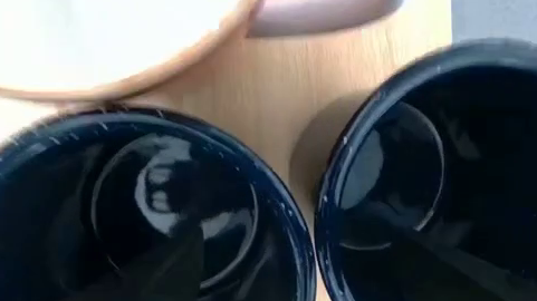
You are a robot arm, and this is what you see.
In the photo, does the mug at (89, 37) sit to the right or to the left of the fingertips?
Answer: left
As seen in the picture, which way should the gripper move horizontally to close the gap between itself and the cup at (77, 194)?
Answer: left
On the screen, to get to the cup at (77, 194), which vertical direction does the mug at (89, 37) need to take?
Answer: down
